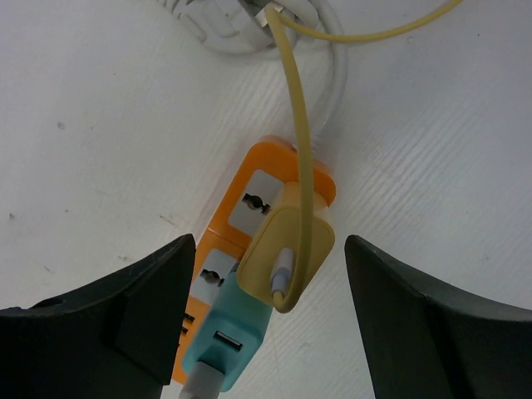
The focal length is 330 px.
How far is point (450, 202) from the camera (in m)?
0.186
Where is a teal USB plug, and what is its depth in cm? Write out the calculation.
Position in the image: (229, 336)
Endpoints: (198, 330), (251, 358)
Size in pixels = √((251 - 198)² + (358 - 330)²) = 60 px
Actual size ≈ 2.4 cm
Distance = focal length × actual size / size in pixels = 330 × 2.4 / 60 = 13.2 cm
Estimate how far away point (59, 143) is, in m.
0.198
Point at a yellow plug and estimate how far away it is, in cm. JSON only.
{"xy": [278, 234], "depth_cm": 11.9}
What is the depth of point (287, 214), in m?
0.117
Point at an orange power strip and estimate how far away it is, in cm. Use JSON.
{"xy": [272, 155], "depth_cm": 15.2}
